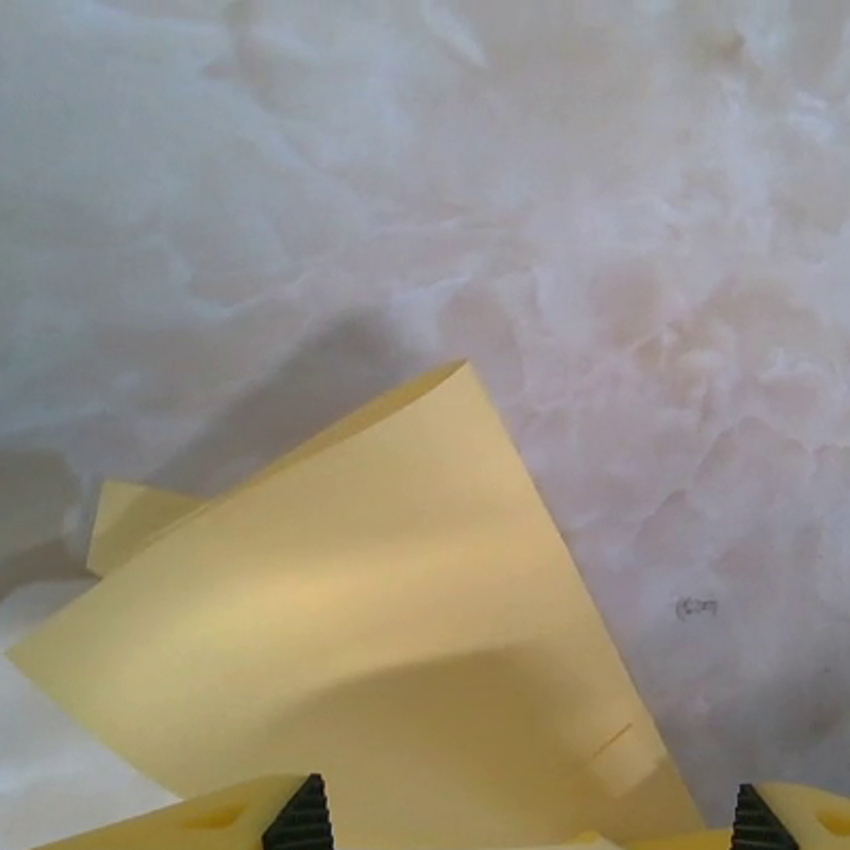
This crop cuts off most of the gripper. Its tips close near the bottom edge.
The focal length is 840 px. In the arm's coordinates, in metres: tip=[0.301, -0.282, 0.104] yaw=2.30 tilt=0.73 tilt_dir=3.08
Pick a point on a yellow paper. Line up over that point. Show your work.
Yellow paper: pixel (372, 619)
Where the gripper would land: (303, 699)
Offset right in the picture: about 0.014 m
Offset up in the picture: about 0.016 m
Picture right, in the arm's axes = (cos(yaw), sin(yaw)) = (cos(2.30), sin(2.30)) = (-0.666, 0.746)
Picture up, in the arm's axes = (-sin(yaw), cos(yaw)) = (-0.746, -0.666)
Move = offset right * picture right + offset up * picture up = 0.014 * (-0.666, 0.746) + 0.016 * (-0.746, -0.666) = (-0.021, 0.000) m
Goal = tip + move = (0.301, -0.282) + (-0.021, 0.000) = (0.280, -0.282) m
Length of the move = sqrt((-0.021)^2 + 0.000^2) = 0.021 m
Lined up before moving (within 0.02 m)? 0.021 >= 0.02, so no
